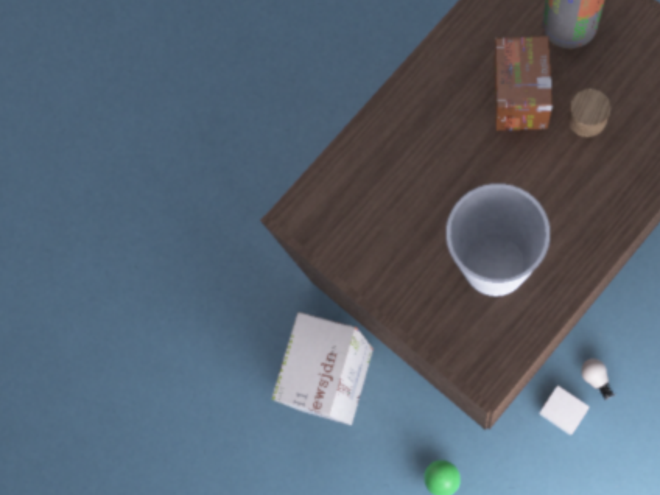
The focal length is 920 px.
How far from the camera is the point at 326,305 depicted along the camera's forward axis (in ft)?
3.78

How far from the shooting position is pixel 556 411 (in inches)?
41.46

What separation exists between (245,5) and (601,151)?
2.005ft

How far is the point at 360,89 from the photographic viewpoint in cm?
121.6

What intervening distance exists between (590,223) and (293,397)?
35.4cm

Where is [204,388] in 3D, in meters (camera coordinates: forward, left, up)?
(1.149, 0.154, -0.174)

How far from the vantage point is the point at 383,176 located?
2.889 feet

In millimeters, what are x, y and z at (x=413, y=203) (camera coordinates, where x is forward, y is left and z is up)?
(870, -79, 42)

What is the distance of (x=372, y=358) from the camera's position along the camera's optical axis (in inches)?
44.32

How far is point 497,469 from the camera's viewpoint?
1071mm

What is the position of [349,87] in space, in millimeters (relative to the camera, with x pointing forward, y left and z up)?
(1219, -26, 211)

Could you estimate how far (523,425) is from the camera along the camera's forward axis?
1078 millimetres

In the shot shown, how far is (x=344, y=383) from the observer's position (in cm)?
99.0

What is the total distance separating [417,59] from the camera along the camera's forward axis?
0.91 m
